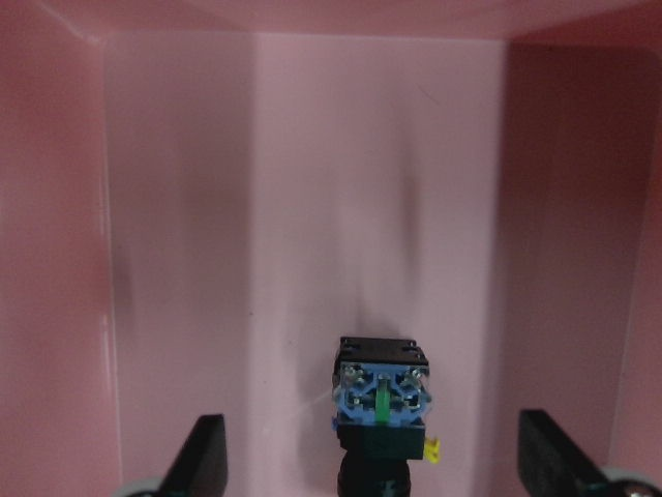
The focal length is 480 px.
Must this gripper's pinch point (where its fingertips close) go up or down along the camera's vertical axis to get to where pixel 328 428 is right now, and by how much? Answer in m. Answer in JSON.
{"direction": "down", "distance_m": 0.020}

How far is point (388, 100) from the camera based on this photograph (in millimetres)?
188

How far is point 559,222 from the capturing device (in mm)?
196

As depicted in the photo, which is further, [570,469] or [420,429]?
[420,429]

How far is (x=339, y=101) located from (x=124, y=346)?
135 mm

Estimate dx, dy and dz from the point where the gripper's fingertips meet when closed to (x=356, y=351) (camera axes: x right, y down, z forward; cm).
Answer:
(-0.3, -1.8, 2.7)

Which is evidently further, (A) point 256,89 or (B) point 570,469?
(A) point 256,89

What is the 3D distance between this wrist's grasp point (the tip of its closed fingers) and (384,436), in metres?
0.02

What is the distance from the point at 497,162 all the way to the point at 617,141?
0.05m

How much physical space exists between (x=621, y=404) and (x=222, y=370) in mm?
173

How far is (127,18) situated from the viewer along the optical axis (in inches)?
6.96

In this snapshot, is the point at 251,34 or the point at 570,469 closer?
the point at 570,469

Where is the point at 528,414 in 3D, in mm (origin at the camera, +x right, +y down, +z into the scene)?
(57, 48, 140)

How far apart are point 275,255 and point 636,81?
158 millimetres

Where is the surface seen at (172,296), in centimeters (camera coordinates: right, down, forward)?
(-6.7, 1.9, 20.0)

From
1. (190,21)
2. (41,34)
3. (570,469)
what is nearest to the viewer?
(570,469)

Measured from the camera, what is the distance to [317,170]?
0.19 metres

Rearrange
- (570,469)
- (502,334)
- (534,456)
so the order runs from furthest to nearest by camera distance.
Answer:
(502,334), (534,456), (570,469)

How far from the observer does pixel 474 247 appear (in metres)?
0.20

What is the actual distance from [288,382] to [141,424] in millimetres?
66

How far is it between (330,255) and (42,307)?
0.10 metres

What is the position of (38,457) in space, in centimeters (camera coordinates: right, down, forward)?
(-9.9, 7.0, 16.1)

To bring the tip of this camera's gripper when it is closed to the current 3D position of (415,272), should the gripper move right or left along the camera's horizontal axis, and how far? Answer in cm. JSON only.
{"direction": "right", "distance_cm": 2.2}

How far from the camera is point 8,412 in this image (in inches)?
5.75

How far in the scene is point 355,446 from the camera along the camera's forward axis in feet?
0.59

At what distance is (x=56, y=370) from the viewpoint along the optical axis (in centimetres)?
17.0

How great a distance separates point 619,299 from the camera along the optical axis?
20.1 cm
